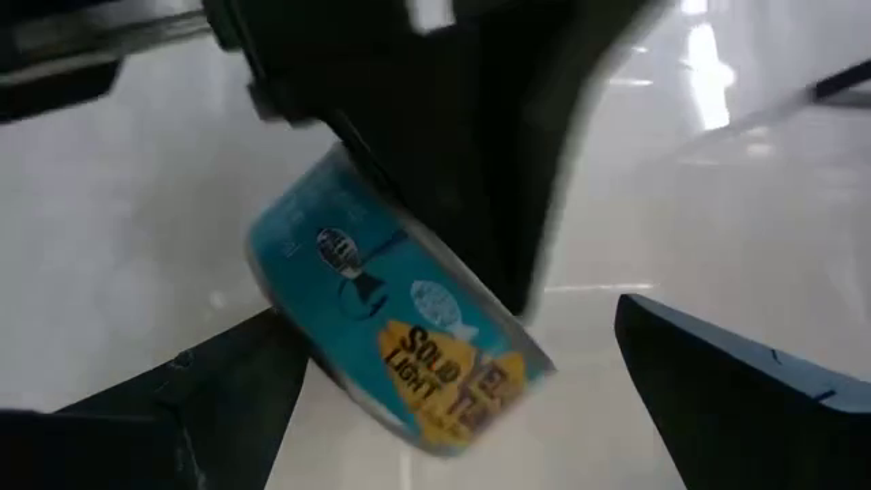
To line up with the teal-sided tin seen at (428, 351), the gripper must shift left.
